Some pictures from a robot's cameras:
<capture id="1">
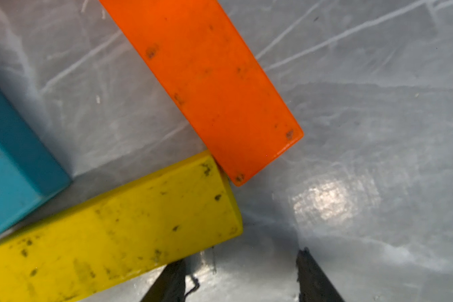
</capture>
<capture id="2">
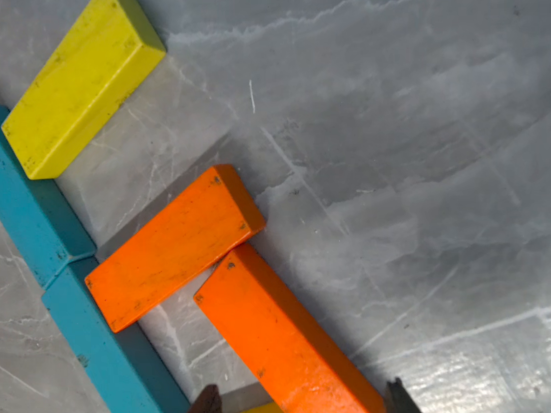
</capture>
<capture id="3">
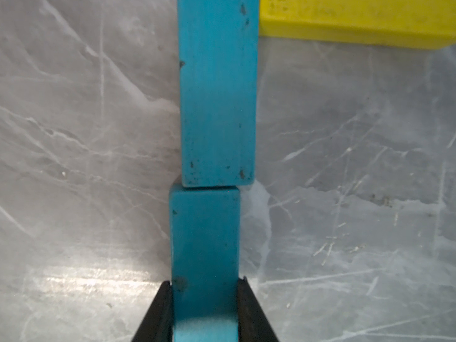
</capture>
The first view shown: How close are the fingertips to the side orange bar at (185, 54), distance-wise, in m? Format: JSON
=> {"result_m": 0.081}
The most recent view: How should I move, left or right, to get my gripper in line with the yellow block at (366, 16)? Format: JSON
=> {"result": "right"}
